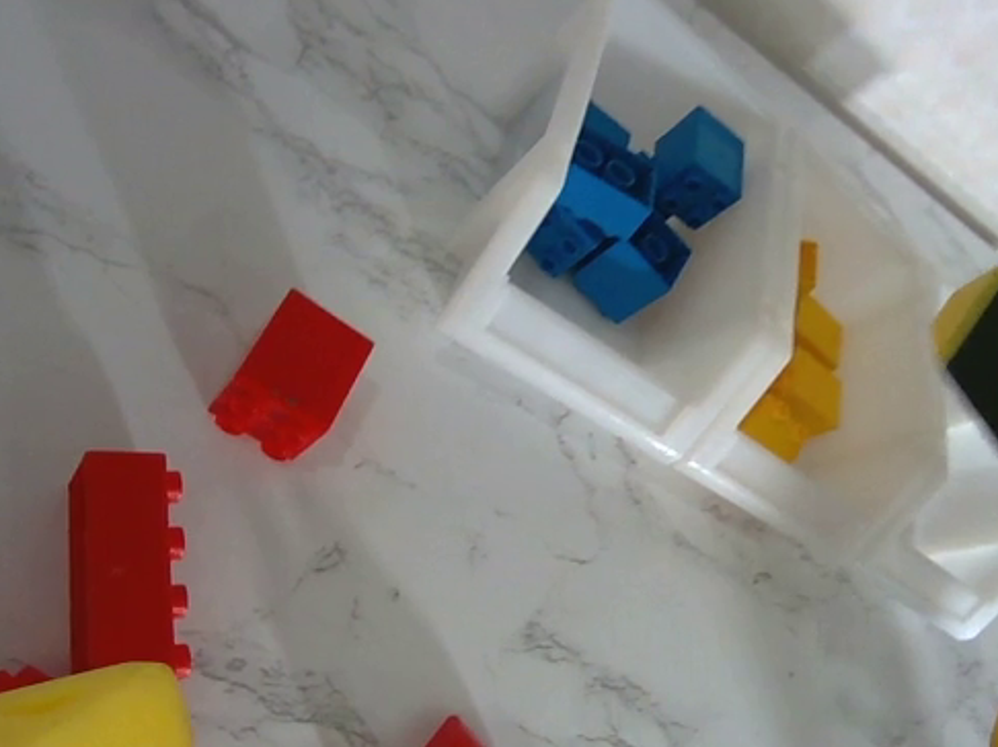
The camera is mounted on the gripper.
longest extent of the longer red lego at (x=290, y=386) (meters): 0.047
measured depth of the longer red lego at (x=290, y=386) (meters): 0.244
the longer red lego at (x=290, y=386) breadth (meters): 0.031
